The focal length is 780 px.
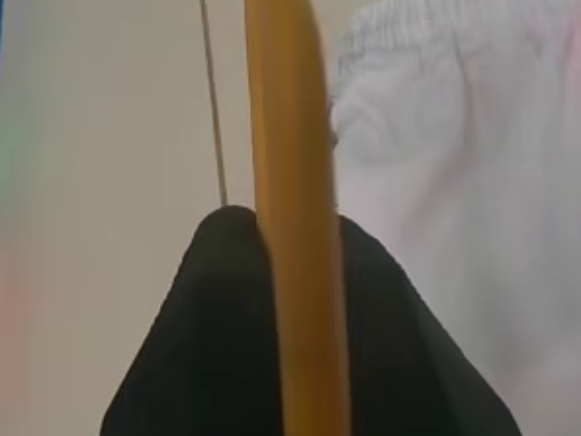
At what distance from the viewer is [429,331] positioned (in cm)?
6.7

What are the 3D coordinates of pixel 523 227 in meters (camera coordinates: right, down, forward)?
(0.057, 0.002, 0.198)

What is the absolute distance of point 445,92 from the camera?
22.7 centimetres

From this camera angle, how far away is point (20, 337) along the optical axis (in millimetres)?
411

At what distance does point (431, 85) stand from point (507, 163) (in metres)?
0.039

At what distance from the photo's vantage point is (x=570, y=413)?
0.180m

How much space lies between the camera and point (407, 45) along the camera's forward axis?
0.245m

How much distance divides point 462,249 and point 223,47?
18.4cm

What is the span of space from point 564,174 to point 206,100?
19.2 cm

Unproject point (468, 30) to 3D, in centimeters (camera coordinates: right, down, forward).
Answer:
(5.3, -5.7, 23.6)

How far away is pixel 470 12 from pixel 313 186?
196 millimetres

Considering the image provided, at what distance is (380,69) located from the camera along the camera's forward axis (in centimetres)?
24.5

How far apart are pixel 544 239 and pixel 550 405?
3.9cm

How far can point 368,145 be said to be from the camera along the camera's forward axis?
0.773 feet

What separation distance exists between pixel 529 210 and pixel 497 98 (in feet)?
0.114

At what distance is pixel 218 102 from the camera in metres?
0.342

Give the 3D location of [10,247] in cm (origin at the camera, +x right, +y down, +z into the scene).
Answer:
(-16.7, 1.8, 44.8)

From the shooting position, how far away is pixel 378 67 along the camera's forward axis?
0.246m
